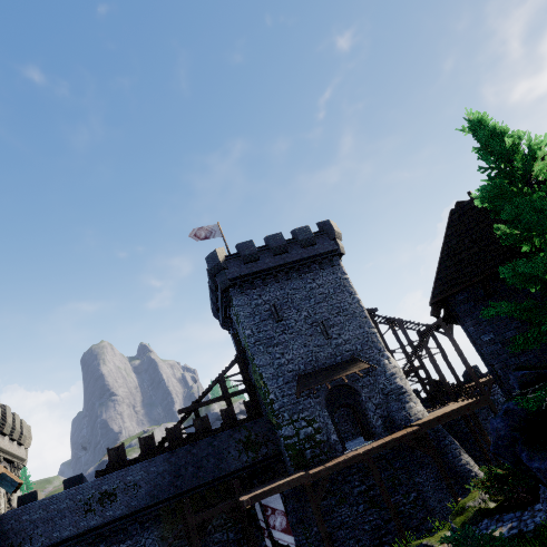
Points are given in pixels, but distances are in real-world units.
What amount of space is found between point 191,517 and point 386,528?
11.4 m

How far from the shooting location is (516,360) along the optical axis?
36.6 feet

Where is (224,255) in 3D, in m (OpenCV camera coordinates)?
(-4.05, -1.36, 28.95)

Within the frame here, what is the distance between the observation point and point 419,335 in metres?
35.0

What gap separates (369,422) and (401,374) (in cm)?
428

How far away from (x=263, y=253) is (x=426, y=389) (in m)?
19.1

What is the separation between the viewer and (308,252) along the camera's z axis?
29999 mm

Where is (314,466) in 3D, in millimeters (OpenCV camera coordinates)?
(2629, 12540, 22762)

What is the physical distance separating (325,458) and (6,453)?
2184 centimetres

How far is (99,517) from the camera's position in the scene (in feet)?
68.7

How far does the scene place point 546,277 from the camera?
868 cm

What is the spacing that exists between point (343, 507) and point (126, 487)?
13715 mm

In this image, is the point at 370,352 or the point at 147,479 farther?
the point at 370,352

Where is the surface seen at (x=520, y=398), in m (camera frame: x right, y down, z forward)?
(5.63, 2.88, 8.30)

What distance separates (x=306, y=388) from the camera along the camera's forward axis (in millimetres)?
24491

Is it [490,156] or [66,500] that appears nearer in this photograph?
[490,156]

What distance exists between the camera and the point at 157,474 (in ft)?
74.5

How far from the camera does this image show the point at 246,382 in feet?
97.5

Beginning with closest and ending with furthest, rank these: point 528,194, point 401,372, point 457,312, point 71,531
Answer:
1. point 528,194
2. point 457,312
3. point 71,531
4. point 401,372

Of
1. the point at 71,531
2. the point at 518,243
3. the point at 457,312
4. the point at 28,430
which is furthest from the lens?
the point at 28,430

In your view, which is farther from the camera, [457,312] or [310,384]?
[310,384]

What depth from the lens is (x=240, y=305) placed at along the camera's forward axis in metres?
27.5

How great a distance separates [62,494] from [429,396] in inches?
1148
